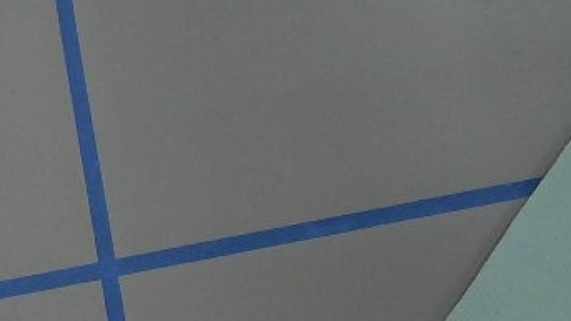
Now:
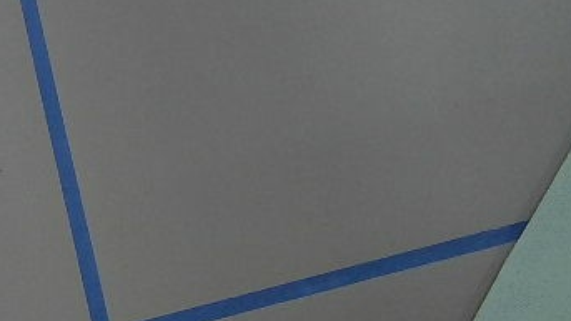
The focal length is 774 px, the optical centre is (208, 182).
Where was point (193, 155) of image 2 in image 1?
[208, 90]
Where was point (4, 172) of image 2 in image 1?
[16, 95]
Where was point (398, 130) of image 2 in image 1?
[418, 78]
